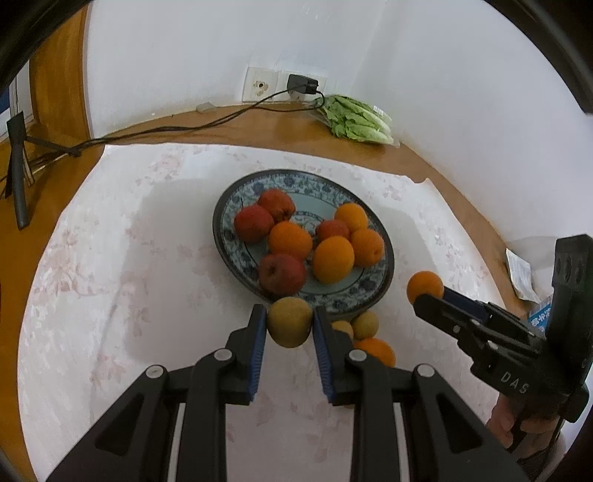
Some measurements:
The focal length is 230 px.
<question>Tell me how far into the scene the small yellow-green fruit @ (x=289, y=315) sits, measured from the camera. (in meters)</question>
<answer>Around 0.109 m.</answer>
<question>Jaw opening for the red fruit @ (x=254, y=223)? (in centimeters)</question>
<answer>Around 3.1 cm, I'd say.</answer>
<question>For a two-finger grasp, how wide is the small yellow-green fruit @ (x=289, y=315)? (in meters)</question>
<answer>About 0.022 m, judging by the image.</answer>
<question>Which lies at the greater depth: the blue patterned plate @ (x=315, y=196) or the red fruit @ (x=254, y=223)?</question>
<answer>The blue patterned plate is deeper.</answer>
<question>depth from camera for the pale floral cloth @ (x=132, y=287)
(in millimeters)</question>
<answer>Estimated at 144 mm.</answer>
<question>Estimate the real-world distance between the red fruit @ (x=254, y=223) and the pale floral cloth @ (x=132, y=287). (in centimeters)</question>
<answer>approx 10.9 cm</answer>
